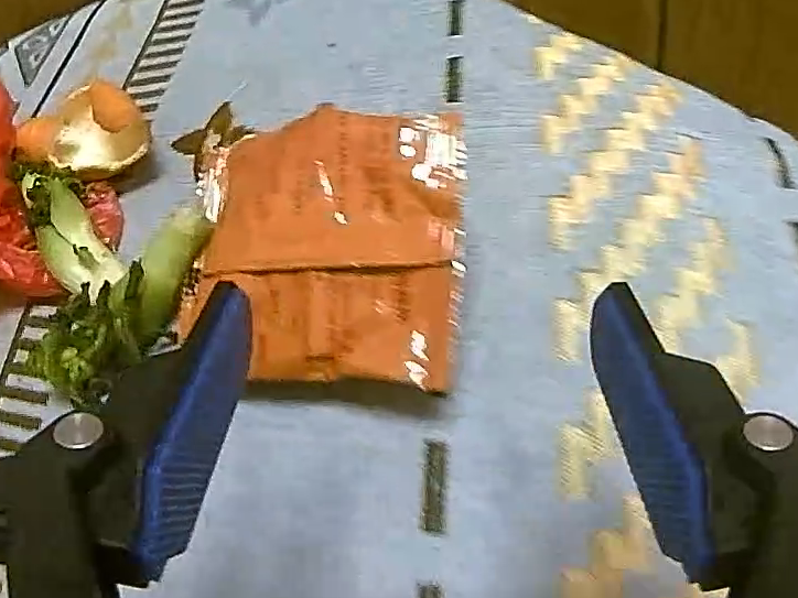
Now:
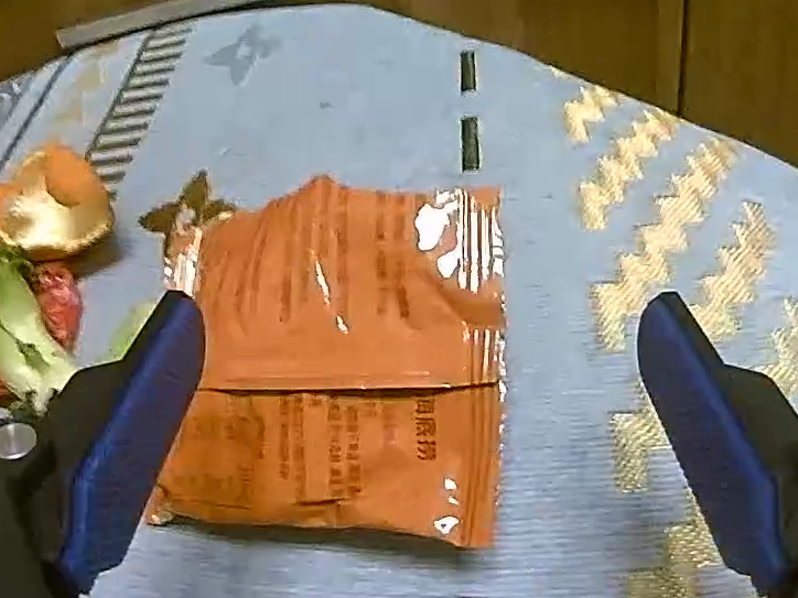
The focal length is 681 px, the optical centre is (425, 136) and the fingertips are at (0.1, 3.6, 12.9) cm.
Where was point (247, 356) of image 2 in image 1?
[265, 244]
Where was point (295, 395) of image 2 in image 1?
[303, 273]
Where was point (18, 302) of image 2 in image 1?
[71, 213]
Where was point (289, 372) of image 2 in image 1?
[298, 255]
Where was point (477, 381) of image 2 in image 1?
[441, 260]
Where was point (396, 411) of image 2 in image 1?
[379, 284]
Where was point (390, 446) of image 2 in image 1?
[374, 311]
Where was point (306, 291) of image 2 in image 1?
[314, 193]
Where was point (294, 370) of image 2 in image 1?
[302, 253]
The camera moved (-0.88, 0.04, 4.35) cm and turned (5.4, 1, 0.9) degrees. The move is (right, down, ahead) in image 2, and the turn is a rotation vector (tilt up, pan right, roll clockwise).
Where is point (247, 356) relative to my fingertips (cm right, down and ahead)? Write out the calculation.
Match in image 1: (265, 244)
Lens distortion: too large to triangulate
Depth ≈ 14.3 cm
Right of the camera ≈ -4.0 cm
Down from the camera ≈ 4.9 cm
From the fingertips = (right, down, depth) - fingertips = (-4.0, 4.9, 14.3) - (0.1, 3.6, 12.9) = (-4.1, 1.3, 1.4) cm
Between the fingers? maybe
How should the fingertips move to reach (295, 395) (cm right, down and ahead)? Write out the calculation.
Match in image 1: (303, 273)
Lens distortion: too large to triangulate
Depth ≈ 13.5 cm
Right of the camera ≈ -2.7 cm
Down from the camera ≈ 5.5 cm
From the fingertips = (right, down, depth) - fingertips = (-2.7, 5.5, 13.5) - (0.1, 3.6, 12.9) = (-2.8, 1.9, 0.6) cm
Between the fingers? no
